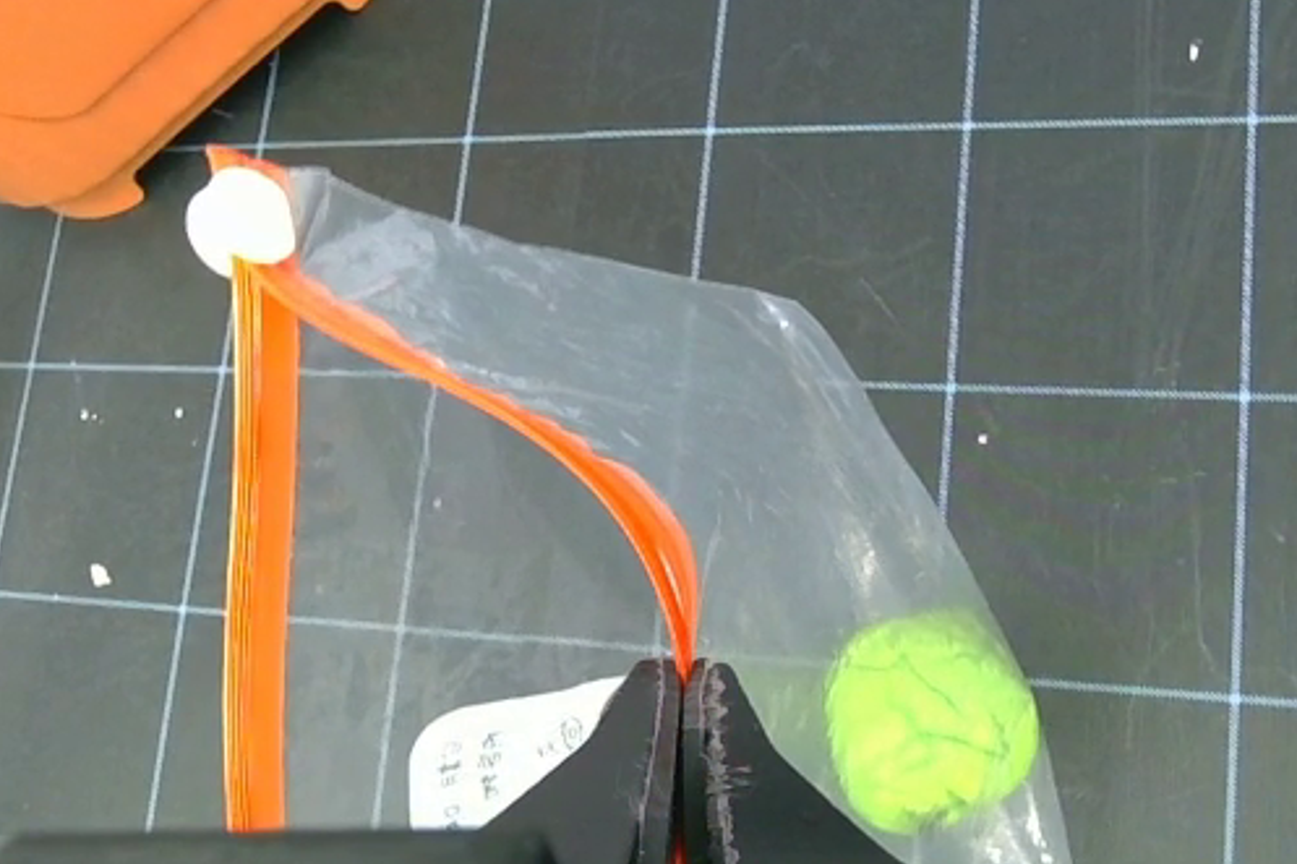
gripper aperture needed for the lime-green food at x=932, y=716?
7.4 centimeters.

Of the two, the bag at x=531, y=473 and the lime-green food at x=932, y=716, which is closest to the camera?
The lime-green food.

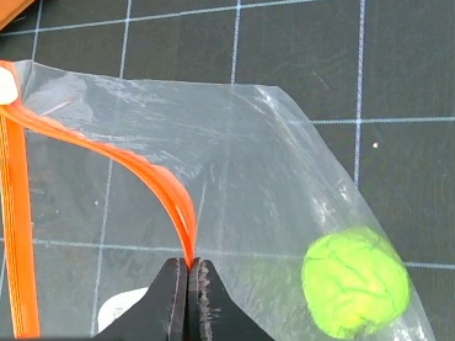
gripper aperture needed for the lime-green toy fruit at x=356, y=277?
6.3 centimeters.

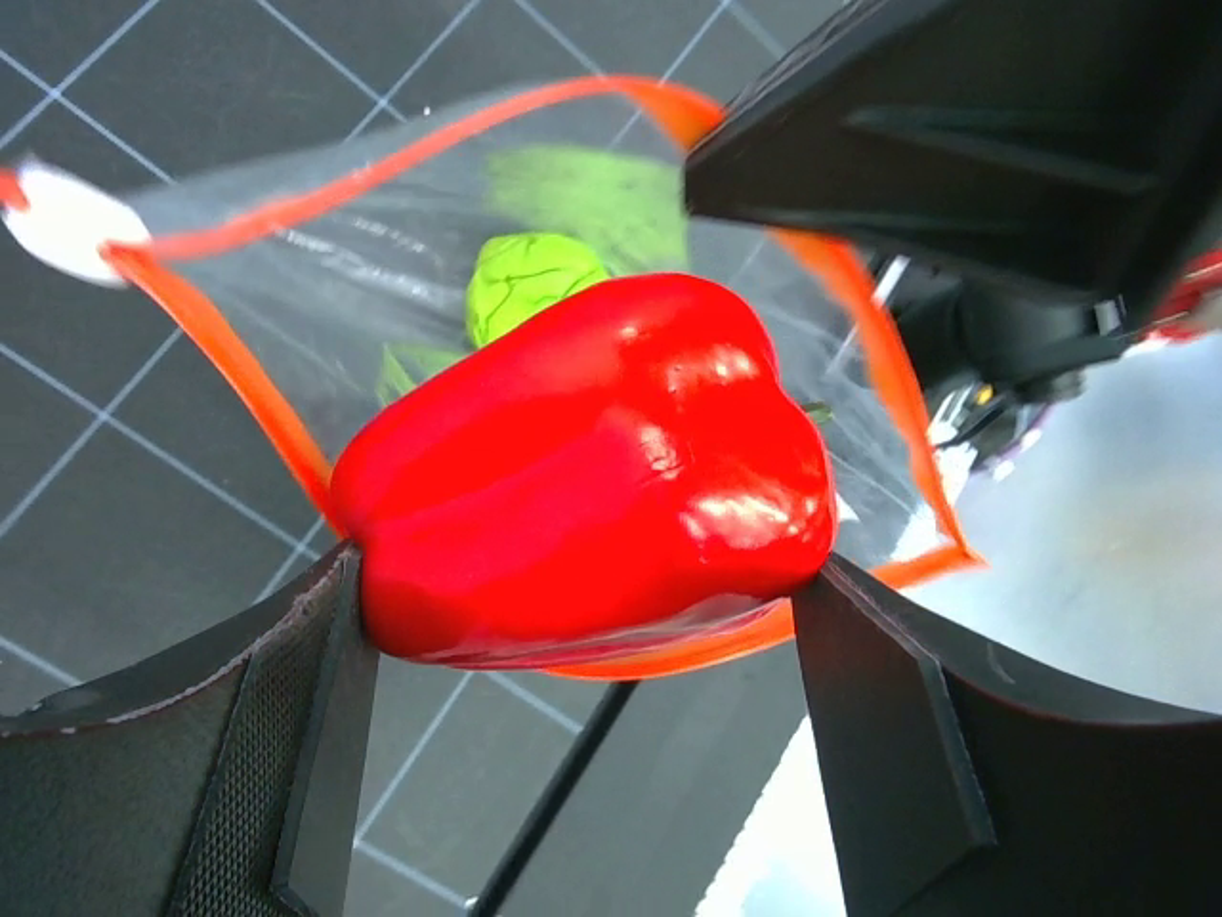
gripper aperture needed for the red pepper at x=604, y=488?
7.8 centimeters.

